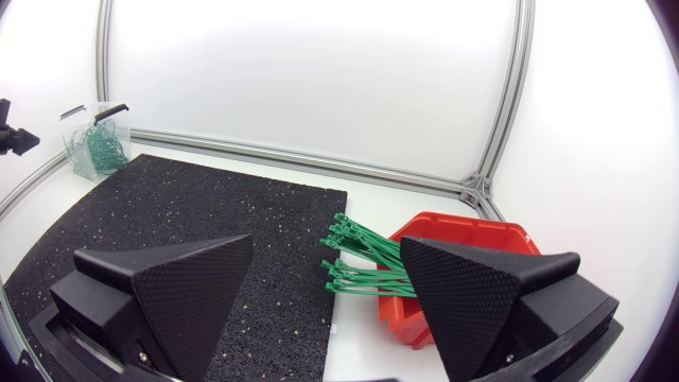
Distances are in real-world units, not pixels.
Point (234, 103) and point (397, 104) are 42 cm apart.
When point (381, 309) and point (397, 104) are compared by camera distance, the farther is point (397, 104).
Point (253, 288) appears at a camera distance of 29 cm.
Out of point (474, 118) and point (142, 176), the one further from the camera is point (474, 118).
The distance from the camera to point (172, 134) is 64 cm.
